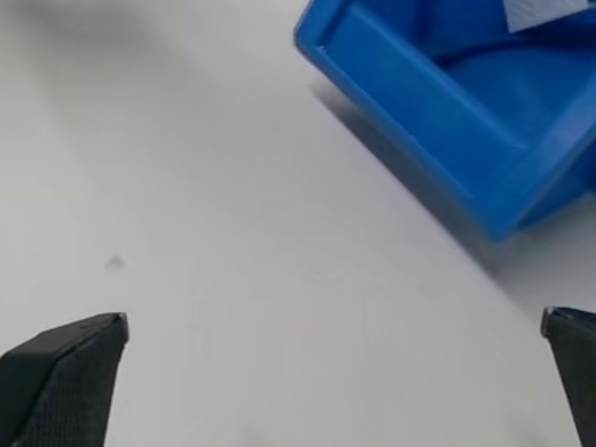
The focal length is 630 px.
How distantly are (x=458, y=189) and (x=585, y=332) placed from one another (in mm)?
112

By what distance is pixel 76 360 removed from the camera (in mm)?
79

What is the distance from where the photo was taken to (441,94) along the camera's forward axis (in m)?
0.207

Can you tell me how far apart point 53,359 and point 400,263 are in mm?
155

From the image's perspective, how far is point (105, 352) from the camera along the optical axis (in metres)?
0.091

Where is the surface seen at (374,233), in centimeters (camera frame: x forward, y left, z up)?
(22.4, -2.7, -0.4)

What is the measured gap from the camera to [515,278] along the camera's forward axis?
209 mm

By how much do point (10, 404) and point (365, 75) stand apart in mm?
186

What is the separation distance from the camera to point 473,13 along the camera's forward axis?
0.281 meters

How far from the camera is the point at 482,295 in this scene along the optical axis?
0.674ft

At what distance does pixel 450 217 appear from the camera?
22.7 cm

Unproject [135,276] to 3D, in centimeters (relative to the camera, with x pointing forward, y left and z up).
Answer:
(21.2, 5.6, -1.8)

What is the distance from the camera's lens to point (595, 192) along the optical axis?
217mm

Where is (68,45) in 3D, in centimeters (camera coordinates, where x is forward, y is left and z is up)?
(30.1, 10.9, 8.5)

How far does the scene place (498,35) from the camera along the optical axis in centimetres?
28.6

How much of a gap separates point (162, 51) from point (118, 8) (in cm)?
4.6
